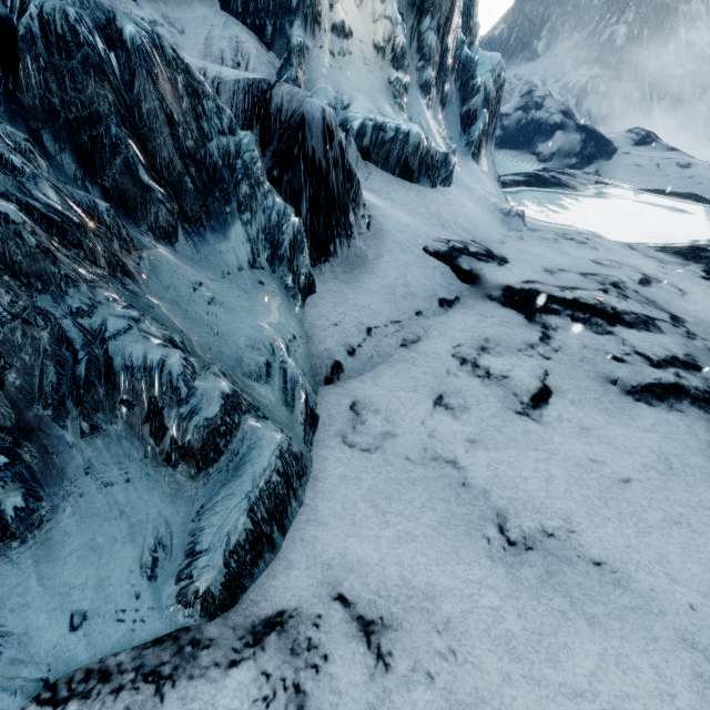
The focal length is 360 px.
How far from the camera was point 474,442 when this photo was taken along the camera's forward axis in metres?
4.65

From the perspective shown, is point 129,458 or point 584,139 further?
point 584,139

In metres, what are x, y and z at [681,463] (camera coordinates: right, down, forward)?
(4.44, 1.47, 4.82)

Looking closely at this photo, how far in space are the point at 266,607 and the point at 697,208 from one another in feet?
126

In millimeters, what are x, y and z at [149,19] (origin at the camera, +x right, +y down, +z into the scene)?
(-5163, -8419, 8906)

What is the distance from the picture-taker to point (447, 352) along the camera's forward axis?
6129 millimetres

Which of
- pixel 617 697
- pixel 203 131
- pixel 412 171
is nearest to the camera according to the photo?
pixel 617 697

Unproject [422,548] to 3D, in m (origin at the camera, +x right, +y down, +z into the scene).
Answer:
(0.67, 1.94, 3.56)

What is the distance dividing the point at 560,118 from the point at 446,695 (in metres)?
49.5

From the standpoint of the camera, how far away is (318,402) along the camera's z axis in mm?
4973

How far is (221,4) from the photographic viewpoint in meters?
10.4

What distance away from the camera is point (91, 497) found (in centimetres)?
279

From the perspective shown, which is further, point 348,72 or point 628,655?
point 348,72

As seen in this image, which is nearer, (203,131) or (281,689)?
(281,689)

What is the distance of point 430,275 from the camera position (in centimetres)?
800

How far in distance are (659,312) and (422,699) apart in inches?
353

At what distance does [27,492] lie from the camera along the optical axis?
101 inches

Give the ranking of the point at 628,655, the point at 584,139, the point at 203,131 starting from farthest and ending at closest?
the point at 584,139, the point at 203,131, the point at 628,655

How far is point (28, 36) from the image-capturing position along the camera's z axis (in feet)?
11.0

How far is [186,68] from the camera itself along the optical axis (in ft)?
14.8

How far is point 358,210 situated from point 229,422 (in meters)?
6.37

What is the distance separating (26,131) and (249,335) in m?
2.91

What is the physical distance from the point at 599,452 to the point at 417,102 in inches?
558
